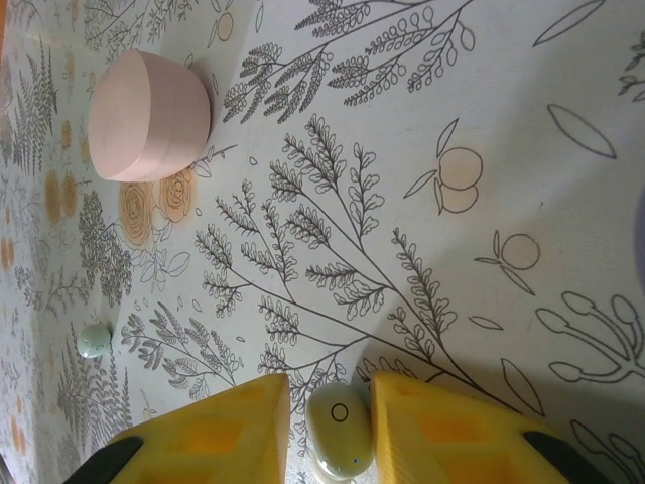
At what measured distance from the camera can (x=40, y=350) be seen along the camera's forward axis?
13.41 inches

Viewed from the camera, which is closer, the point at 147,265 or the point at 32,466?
the point at 147,265

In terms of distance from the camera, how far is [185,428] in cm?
6.8

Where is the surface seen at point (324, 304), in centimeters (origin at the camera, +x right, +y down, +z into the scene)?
(0.0, 1.7, 10.9)

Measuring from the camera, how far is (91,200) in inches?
9.15

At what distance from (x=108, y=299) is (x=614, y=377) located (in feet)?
0.76

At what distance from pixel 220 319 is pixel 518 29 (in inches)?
4.86

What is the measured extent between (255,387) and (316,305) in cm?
3.3

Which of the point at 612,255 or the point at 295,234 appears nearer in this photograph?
the point at 612,255

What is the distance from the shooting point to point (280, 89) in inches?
4.57

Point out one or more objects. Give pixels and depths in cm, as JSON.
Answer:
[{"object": "pale bud", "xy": [340, 434], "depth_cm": 9.2}, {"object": "pink case", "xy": [149, 116], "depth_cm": 12.1}]

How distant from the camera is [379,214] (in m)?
0.10

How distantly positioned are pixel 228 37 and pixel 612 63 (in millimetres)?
113

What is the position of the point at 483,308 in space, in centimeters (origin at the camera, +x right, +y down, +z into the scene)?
(3.2, 1.3, 7.9)

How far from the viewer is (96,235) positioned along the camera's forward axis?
0.23m

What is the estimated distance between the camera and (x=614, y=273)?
64mm

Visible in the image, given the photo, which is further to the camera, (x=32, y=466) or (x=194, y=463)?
(x=32, y=466)

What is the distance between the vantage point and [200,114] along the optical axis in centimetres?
13.5
